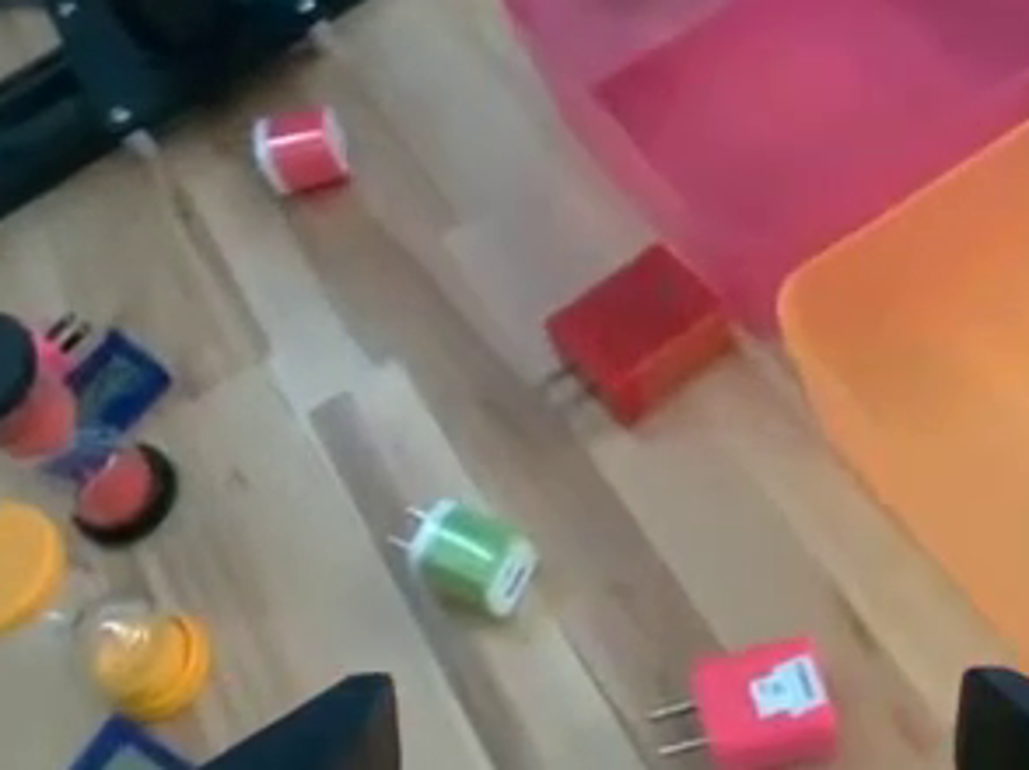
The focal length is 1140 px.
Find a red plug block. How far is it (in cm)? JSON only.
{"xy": [635, 337], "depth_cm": 42.1}
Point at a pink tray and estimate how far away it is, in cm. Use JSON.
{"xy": [775, 82], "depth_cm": 49.7}
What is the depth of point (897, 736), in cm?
35.9
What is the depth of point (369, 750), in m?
0.092
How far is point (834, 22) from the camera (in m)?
0.504
